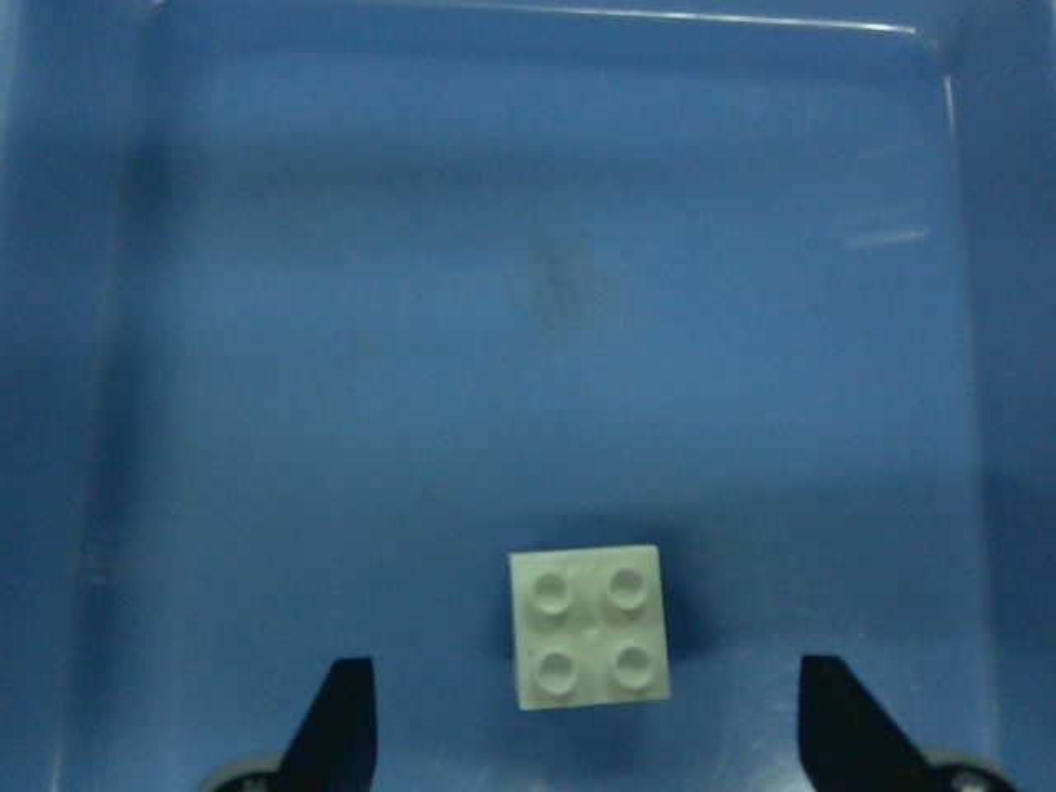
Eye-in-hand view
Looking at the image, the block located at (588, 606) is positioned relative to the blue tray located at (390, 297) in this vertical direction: down.
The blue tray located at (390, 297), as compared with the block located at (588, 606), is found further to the left in the image.
